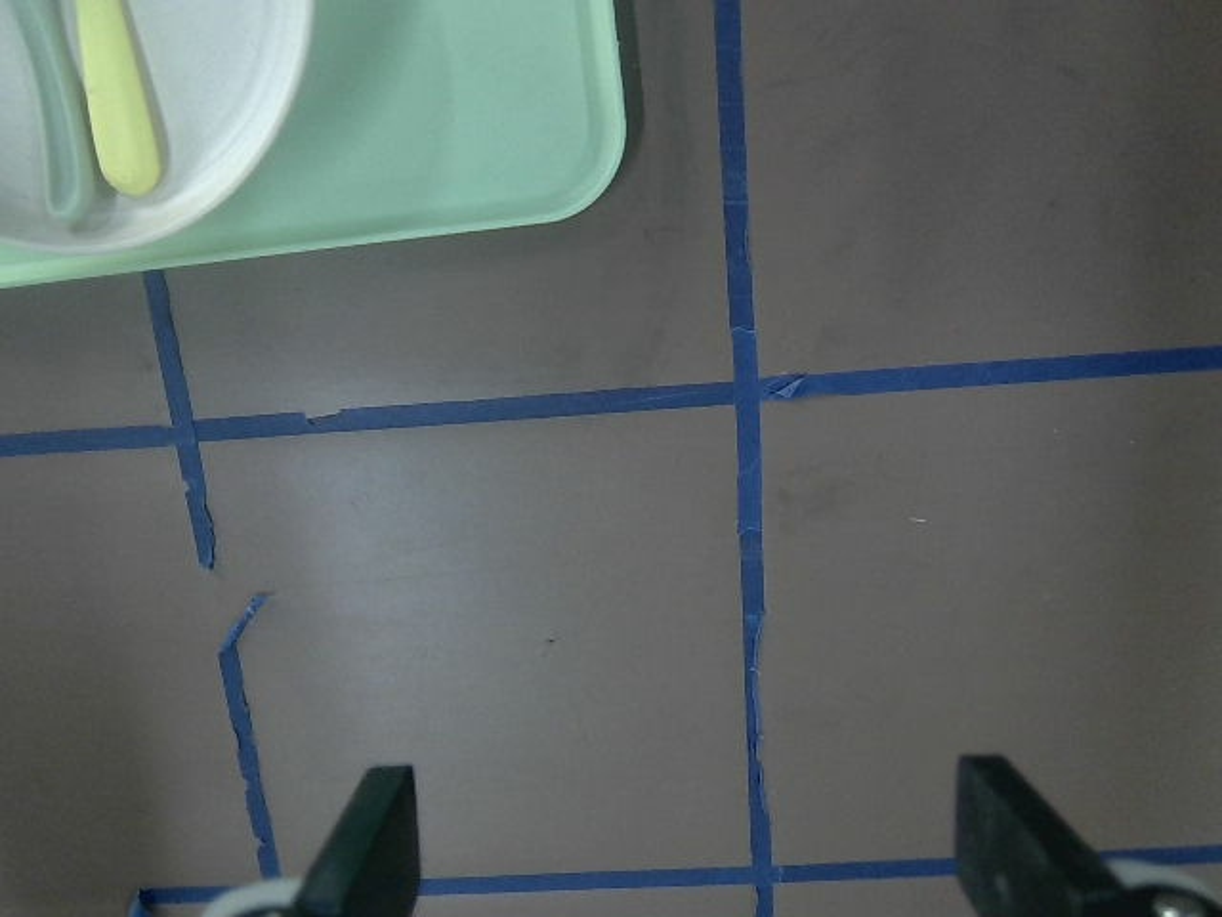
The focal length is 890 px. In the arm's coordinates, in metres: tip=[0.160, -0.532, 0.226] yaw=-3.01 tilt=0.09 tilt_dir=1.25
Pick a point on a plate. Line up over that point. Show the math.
Plate: pixel (222, 58)
Spot straight below the gripper: (666, 497)
Offset right in the image ≈ -0.170 m
Offset up in the image ≈ 0.183 m
Image right, in the arm's axes = (cos(yaw), sin(yaw)) = (cos(-3.01), sin(-3.01)) = (-0.991, -0.131)
Image up, in the arm's axes = (-sin(yaw), cos(yaw)) = (0.131, -0.991)
Move = offset right × image right + offset up × image up = -0.170 × (-0.991, -0.131) + 0.183 × (0.131, -0.991) = (0.192, -0.159) m
Goal = tip + move = (0.160, -0.532) + (0.192, -0.159) = (0.352, -0.691) m
Distance to move = √(0.192² + (-0.159)²) = 0.249 m
Lined up already (within 0.02 m)? 0.249 ≥ 0.02, so no
